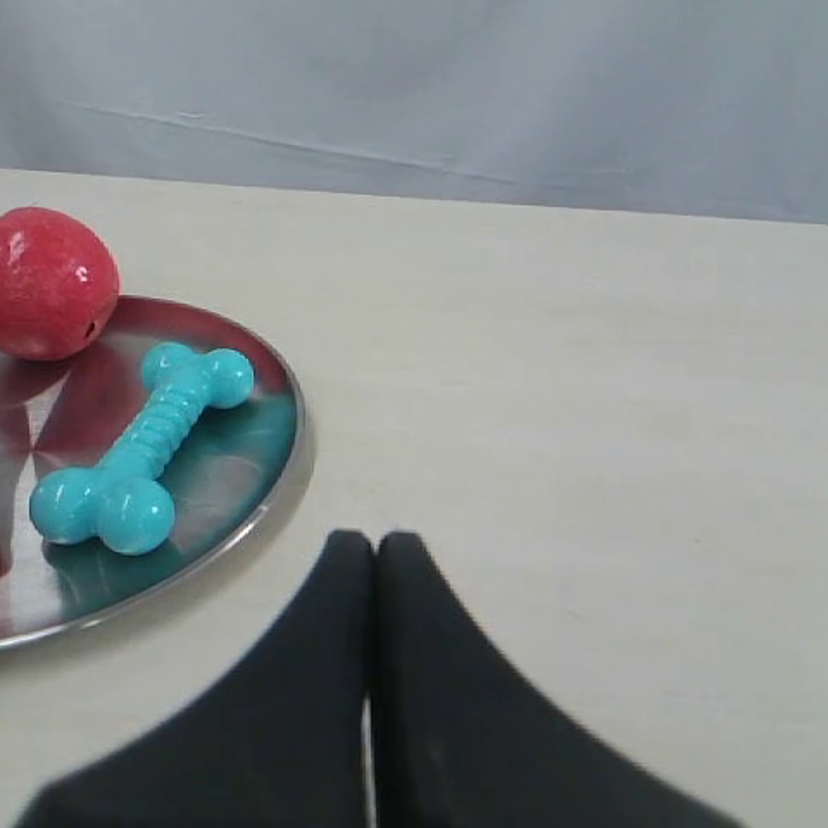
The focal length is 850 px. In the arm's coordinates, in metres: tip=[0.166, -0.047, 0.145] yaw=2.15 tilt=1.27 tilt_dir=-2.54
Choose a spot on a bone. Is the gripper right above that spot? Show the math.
Bone: at (144, 449)
Going straight down, the gripper lands: below the image
Error right in the image ≈ -0.099 m
Error up in the image ≈ 0.210 m
Image right, in the arm's axes = (cos(yaw), sin(yaw)) = (cos(2.15), sin(2.15)) = (-0.547, 0.837)
Image up, in the arm's axes = (-sin(yaw), cos(yaw)) = (-0.837, -0.547)
Move = error right × image right + error up × image up = -0.099 × (-0.547, 0.837) + 0.210 × (-0.837, -0.547) = (-0.122, -0.198) m
New position = tip + move = (0.166, -0.047) + (-0.122, -0.198) = (0.044, -0.245) m
Distance to move = √((-0.122)² + (-0.198)²) = 0.233 m
Lined up (within 0.02 m)? 0.233 ≥ 0.02, so no
